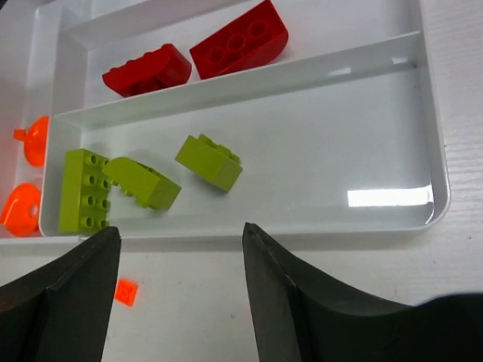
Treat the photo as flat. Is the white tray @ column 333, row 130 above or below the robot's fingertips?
above

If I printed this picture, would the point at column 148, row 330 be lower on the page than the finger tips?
yes

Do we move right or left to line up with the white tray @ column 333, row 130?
right

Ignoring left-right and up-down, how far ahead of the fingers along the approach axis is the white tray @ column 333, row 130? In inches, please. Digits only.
3.6

